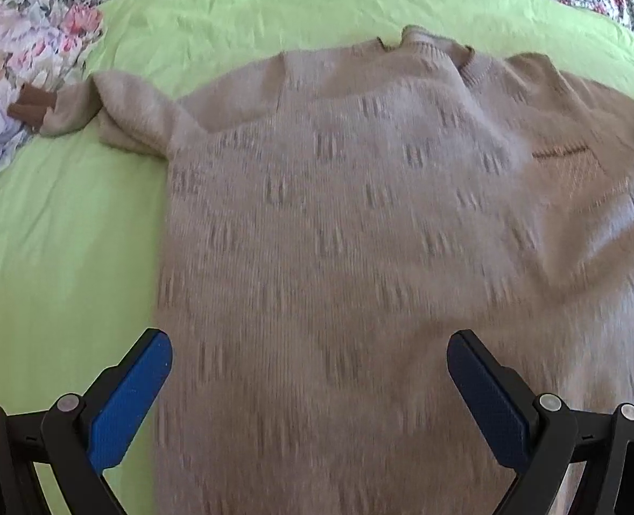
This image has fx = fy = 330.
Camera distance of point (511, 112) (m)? 0.278
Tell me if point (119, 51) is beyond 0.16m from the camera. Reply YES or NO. YES
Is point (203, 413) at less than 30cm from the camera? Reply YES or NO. YES
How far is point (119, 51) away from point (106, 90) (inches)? 7.0
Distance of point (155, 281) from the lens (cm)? 19.9
